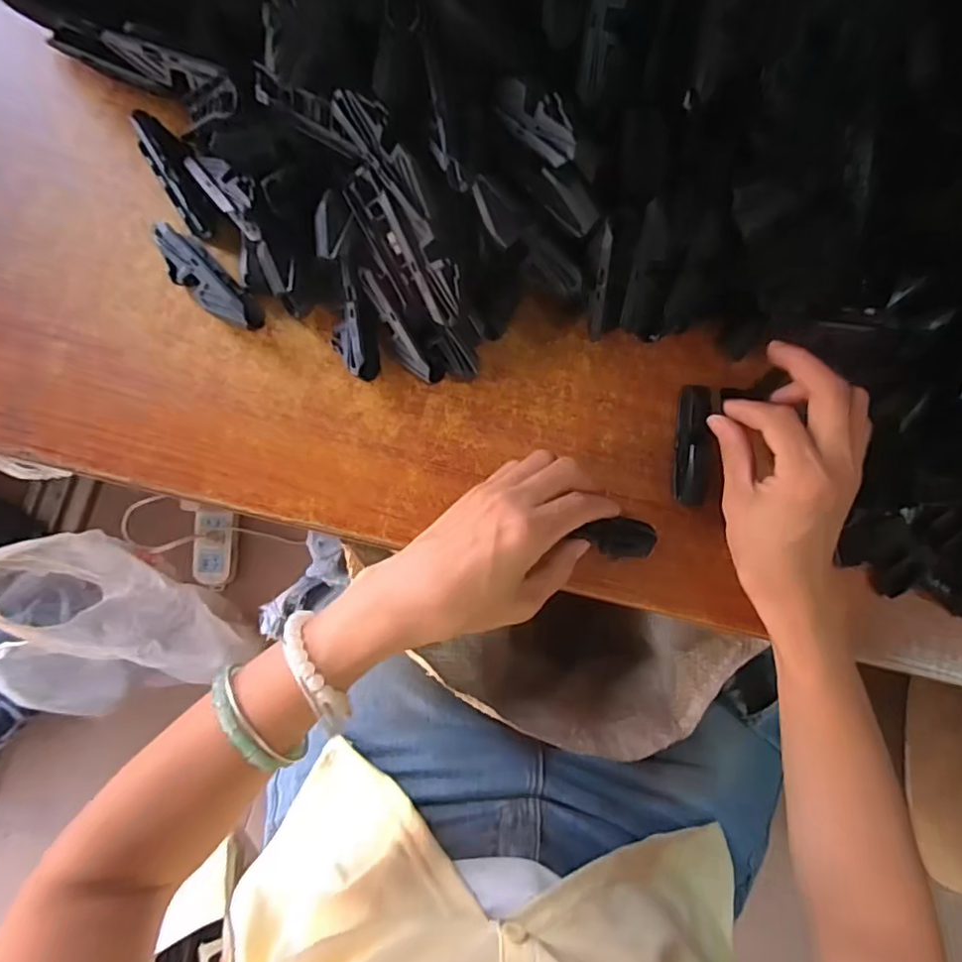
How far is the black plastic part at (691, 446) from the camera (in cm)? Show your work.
Edge pixels: (698, 384), (691, 507)
Physical size ≈ 7.6 cm
Apparent size = √((698 - 691)² + (507 - 384)²) = 123 px
Focal length ≈ 580 px
Depth = focal length · physical size / apparent size = 580 · 7.6 / 123 = 35.8 cm
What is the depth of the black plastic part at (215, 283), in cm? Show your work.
Edge pixels: (154, 226), (255, 330)
Physical size ≈ 8.3 cm
Apparent size = √((255 - 154)² + (330 - 226)²) = 145 px
Depth = focal length · physical size / apparent size = 580 · 8.3 / 145 = 33.2 cm
